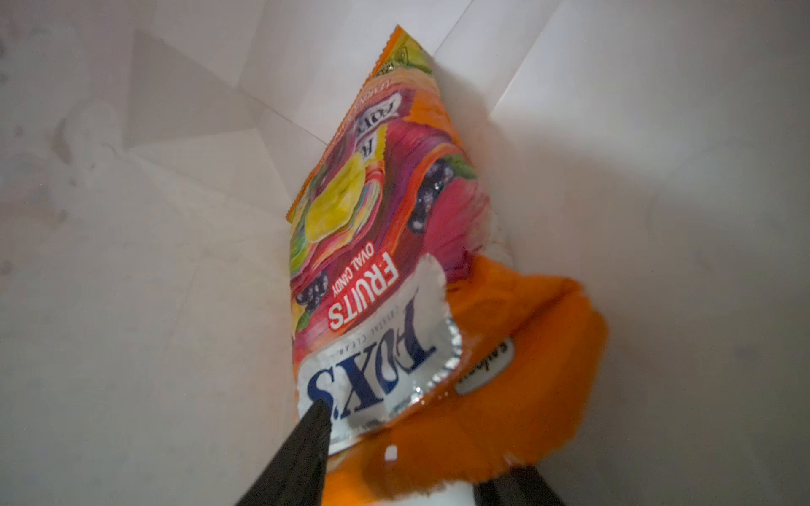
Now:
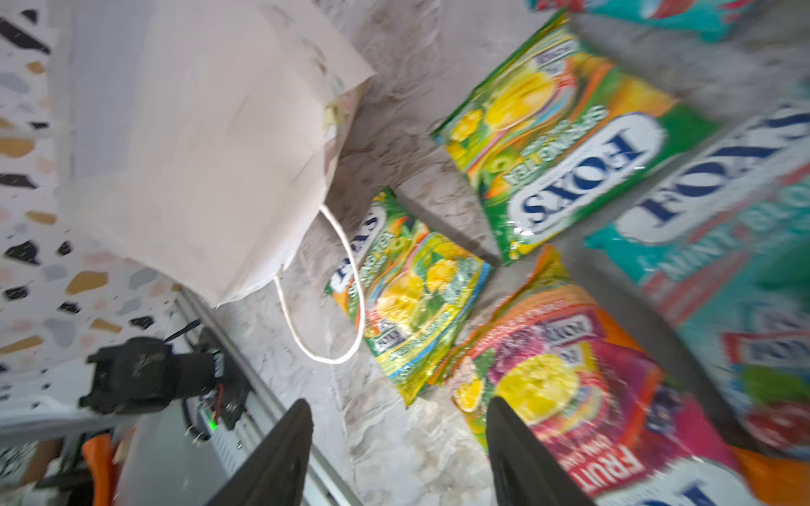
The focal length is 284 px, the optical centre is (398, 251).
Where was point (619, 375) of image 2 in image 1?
moved
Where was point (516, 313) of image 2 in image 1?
moved
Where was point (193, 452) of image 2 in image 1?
out of view
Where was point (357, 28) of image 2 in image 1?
out of view
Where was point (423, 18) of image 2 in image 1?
out of view
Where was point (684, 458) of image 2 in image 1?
moved
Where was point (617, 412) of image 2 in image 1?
moved
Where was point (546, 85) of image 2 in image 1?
out of view
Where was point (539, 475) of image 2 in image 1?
on the gripper
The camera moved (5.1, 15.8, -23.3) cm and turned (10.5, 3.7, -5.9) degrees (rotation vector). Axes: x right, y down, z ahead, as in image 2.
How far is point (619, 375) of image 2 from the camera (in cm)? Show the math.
In image 1: it moved, so can't triangulate
Depth ≈ 14.9 cm
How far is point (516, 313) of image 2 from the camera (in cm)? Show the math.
In image 1: it moved, so can't triangulate
Depth ≈ 18.7 cm
